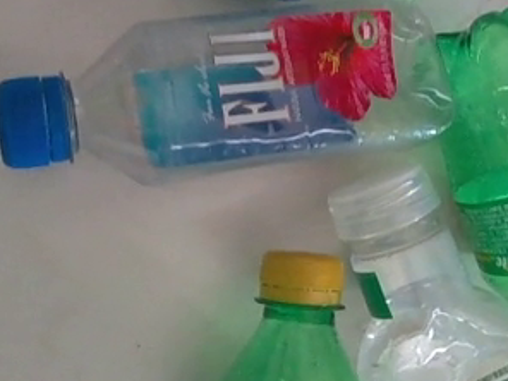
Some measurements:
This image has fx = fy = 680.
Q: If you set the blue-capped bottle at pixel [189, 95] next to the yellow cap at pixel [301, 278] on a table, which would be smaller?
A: The yellow cap.
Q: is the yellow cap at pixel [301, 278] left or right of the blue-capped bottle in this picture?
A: Right.
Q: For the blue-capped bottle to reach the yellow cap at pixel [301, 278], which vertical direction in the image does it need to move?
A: Down.
